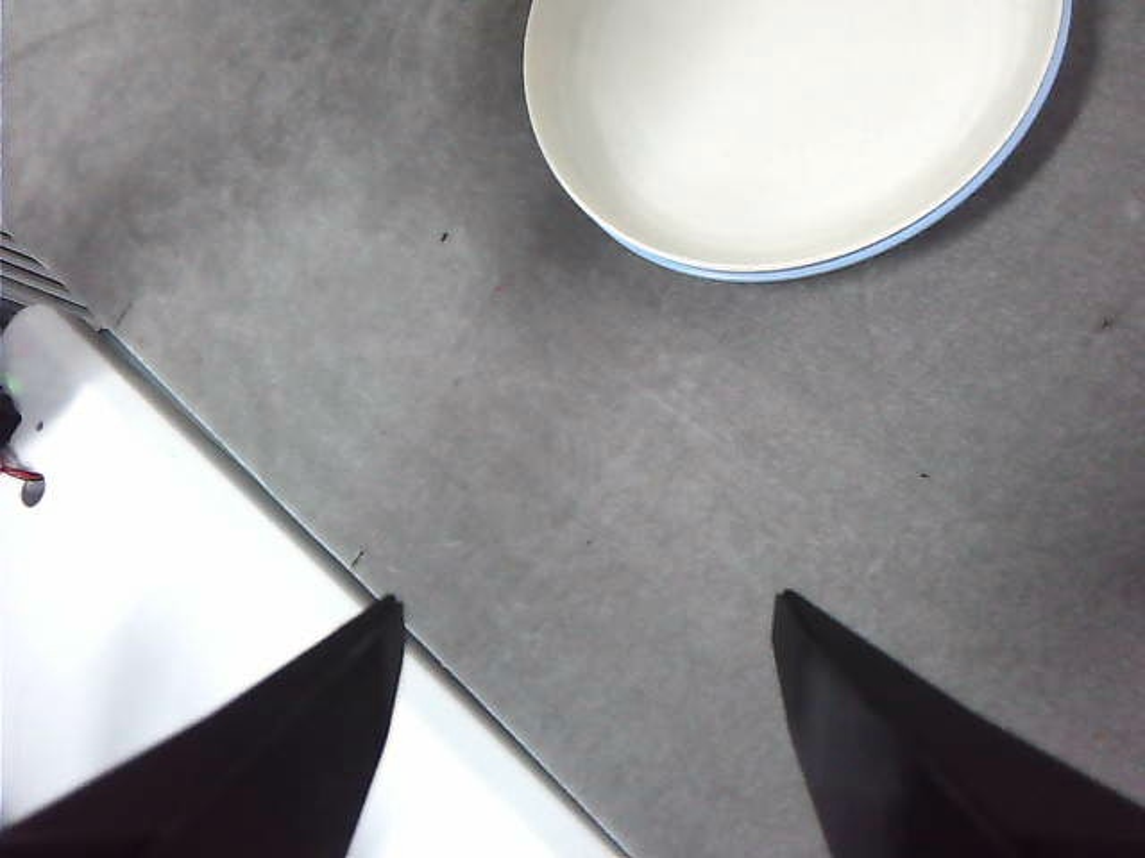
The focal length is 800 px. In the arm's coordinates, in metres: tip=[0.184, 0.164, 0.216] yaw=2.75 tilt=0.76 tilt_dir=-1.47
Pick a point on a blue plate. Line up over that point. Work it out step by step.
Blue plate: pixel (1002, 158)
Spot straight below the gripper: (804, 646)
Error right in the picture ≈ 0.082 m
Error up in the picture ≈ 0.158 m
Picture right, in the arm's axes = (cos(yaw), sin(yaw)) = (cos(2.75), sin(2.75)) = (-0.924, 0.382)
Picture up, in the arm's axes = (-sin(yaw), cos(yaw)) = (-0.382, -0.924)
Move = error right × picture right + error up × picture up = 0.082 × (-0.924, 0.382) + 0.158 × (-0.382, -0.924) = (-0.136, -0.115) m
Goal = tip + move = (0.184, 0.164) + (-0.136, -0.115) = (0.048, 0.049) m
Distance to move = √((-0.136)² + (-0.115)²) = 0.178 m
Lined up to begin with (within 0.02 m)? 0.178 ≥ 0.02, so no
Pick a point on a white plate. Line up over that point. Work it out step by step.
White plate: pixel (786, 117)
Spot straight below the gripper: (804, 646)
Error right in the picture ≈ 0.010 m, ignoring height (the point only appears left of the landing spot because of the viewpoint)
Error up in the picture ≈ 0.207 m
Picture right, in the arm's axes = (cos(yaw), sin(yaw)) = (cos(2.75), sin(2.75)) = (-0.924, 0.382)
Picture up, in the arm's axes = (-sin(yaw), cos(yaw)) = (-0.382, -0.924)
Move = error right × picture right + error up × picture up = 0.010 × (-0.924, 0.382) + 0.207 × (-0.382, -0.924) = (-0.088, -0.187) m
Goal = tip + move = (0.184, 0.164) + (-0.088, -0.187) = (0.096, -0.023) m
Distance to move = √((-0.088)² + (-0.187)²) = 0.207 m
Lined up to begin with (within 0.02 m)? 0.207 ≥ 0.02, so no
